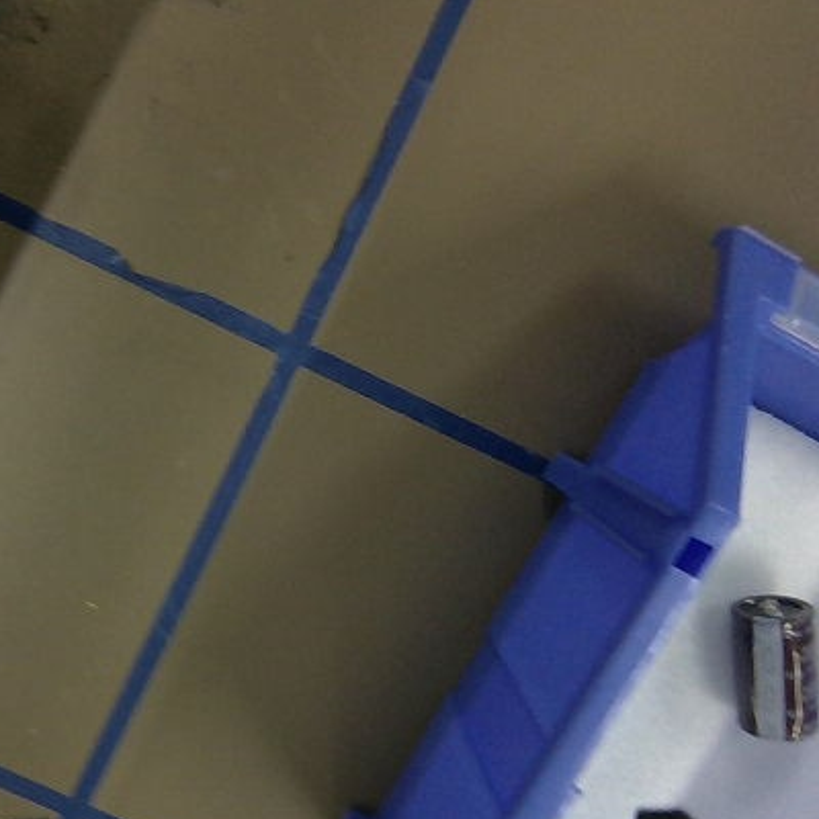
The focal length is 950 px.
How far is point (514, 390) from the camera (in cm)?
40.6
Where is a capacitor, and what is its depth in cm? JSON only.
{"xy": [774, 625], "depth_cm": 40.1}
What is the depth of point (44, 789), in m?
0.446
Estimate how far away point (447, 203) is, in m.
0.391
